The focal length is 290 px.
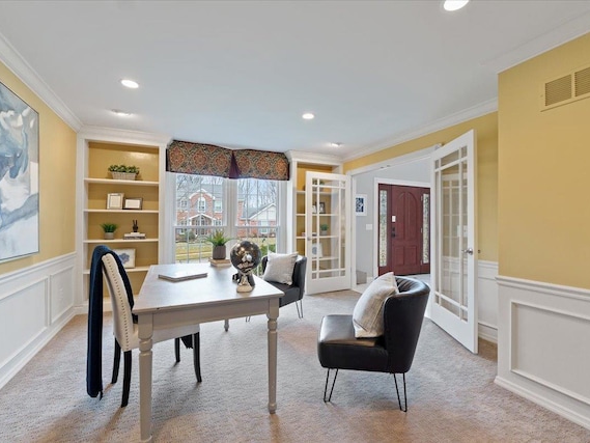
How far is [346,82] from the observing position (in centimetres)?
248

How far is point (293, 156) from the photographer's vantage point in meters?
4.89

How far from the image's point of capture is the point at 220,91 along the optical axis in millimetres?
2688

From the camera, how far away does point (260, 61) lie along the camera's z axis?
218 centimetres

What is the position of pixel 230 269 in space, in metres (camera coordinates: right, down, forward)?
(-0.59, 0.44, 2.71)

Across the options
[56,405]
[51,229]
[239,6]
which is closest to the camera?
[239,6]

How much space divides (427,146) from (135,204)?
3.94 metres

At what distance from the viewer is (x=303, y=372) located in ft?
7.63

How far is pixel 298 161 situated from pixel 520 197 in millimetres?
3402

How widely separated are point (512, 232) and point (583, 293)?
1.75 ft

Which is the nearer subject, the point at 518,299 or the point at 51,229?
the point at 518,299

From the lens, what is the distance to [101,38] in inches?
77.3

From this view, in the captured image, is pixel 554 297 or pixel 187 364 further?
pixel 187 364

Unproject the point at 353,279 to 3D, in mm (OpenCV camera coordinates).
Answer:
(1054, 1046, 5179)

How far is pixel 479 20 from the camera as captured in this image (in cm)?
169

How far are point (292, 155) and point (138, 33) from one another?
3.13 m

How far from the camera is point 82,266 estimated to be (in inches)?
149

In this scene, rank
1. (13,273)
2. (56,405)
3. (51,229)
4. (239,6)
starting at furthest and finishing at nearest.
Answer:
(51,229)
(13,273)
(56,405)
(239,6)

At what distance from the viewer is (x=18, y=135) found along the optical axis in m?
2.31

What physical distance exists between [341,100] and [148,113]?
84.0 inches

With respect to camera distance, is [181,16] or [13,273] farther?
[13,273]

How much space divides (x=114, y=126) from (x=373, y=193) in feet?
15.2

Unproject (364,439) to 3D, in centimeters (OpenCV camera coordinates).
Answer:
(39, 122, 161)
